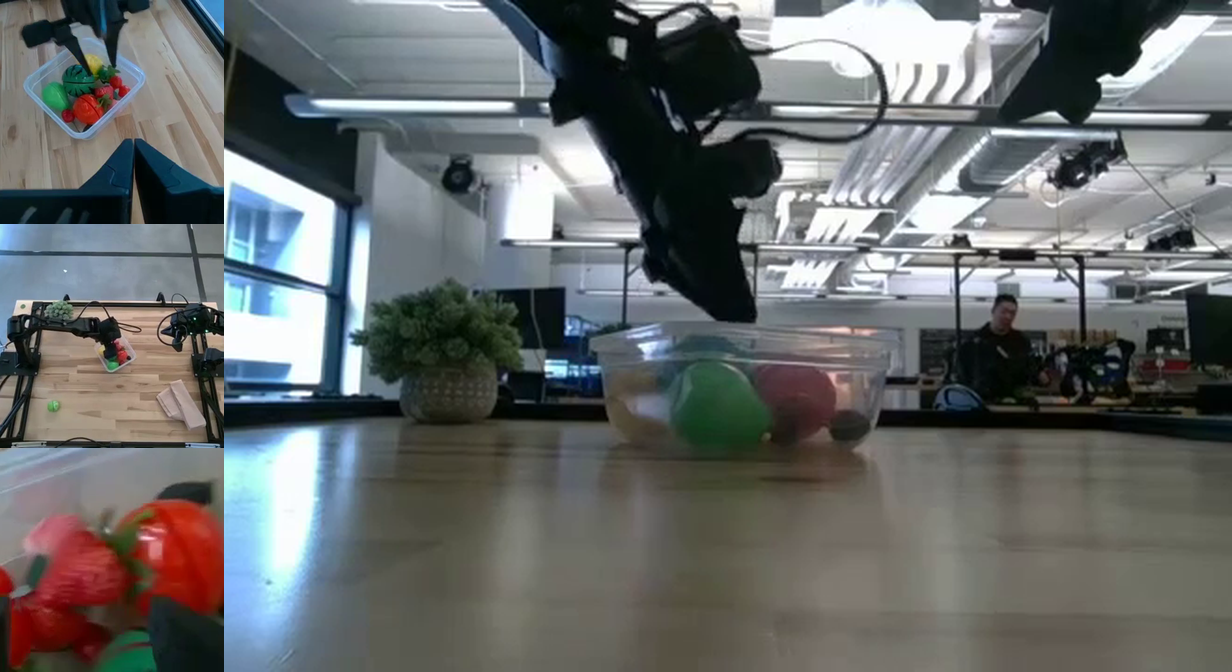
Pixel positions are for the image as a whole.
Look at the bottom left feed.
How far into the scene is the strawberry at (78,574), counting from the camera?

14.5 cm

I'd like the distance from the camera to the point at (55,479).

20.5 cm

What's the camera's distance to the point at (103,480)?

21.0 cm

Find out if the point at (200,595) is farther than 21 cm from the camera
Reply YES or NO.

NO

